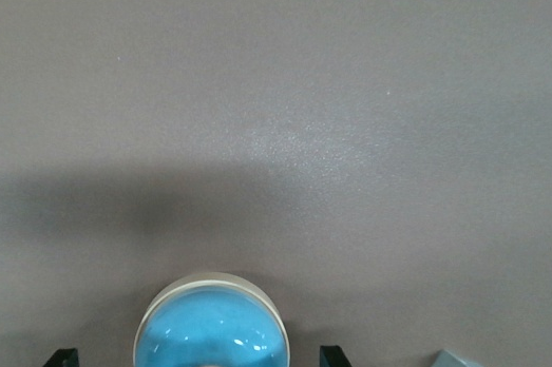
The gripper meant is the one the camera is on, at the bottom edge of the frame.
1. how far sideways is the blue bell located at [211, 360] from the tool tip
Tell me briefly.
Probably 0.6 centimetres to the right.
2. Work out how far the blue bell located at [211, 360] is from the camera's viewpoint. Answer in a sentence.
The blue bell located at [211, 360] sits about 13.8 centimetres away.
